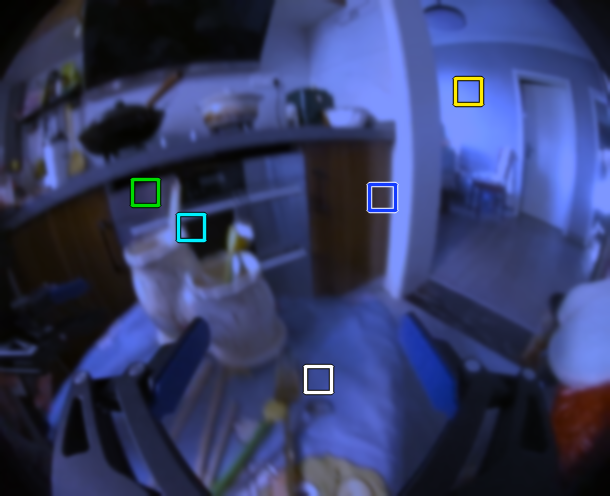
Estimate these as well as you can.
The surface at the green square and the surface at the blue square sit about 0.886 m from each other.
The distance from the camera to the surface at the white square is 0.233 m.
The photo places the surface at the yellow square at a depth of 2.038 m.
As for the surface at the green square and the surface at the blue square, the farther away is the surface at the blue square.
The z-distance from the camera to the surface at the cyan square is 0.592 m.
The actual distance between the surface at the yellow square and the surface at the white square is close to 3.675 m.
